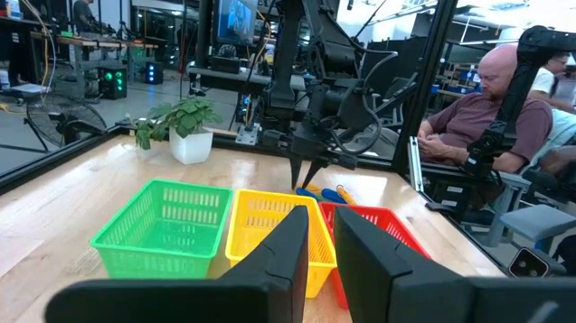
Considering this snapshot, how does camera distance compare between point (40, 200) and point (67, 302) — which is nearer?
point (67, 302)

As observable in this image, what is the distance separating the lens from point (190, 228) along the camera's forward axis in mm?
399

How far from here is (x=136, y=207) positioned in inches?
13.65

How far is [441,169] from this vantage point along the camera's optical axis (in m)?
0.821

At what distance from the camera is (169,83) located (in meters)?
3.980

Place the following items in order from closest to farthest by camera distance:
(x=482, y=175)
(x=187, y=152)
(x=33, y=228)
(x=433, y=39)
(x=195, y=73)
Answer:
1. (x=33, y=228)
2. (x=187, y=152)
3. (x=433, y=39)
4. (x=482, y=175)
5. (x=195, y=73)

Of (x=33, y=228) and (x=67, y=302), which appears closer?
(x=67, y=302)

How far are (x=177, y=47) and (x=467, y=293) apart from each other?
13.985ft

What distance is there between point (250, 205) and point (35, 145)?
9.676ft

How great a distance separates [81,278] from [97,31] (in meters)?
3.942

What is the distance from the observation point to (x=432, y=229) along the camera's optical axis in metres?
0.517

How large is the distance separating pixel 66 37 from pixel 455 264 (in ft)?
13.285

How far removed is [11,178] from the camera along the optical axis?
0.427m

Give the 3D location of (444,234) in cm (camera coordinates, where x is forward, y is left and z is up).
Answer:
(50.9, -27.5, -12.8)

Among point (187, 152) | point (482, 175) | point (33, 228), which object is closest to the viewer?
point (33, 228)

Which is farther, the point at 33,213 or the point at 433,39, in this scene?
the point at 433,39

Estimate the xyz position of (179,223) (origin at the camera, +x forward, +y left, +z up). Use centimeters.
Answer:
(40.1, 14.9, -8.5)

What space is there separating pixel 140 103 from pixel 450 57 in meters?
3.844

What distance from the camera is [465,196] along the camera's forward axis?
0.827 m

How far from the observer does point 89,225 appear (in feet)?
1.229

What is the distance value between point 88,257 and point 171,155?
339 millimetres

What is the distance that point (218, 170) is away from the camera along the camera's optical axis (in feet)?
1.979

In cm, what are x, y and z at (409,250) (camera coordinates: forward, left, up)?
(6.9, -2.9, -2.1)
